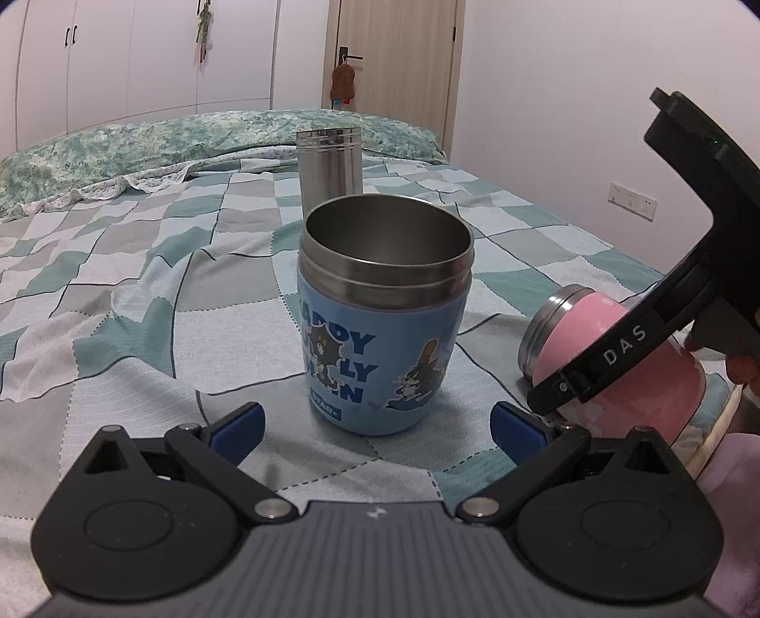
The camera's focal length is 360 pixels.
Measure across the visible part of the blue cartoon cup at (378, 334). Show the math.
Physical span ~ 12.9 cm
Opposite edges: (370, 435), (391, 195)
Span in the image = sqrt((391 - 370)**2 + (435 - 195)**2) = 241 px
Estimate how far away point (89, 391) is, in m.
0.170
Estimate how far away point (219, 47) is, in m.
1.392
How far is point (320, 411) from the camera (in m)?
0.194
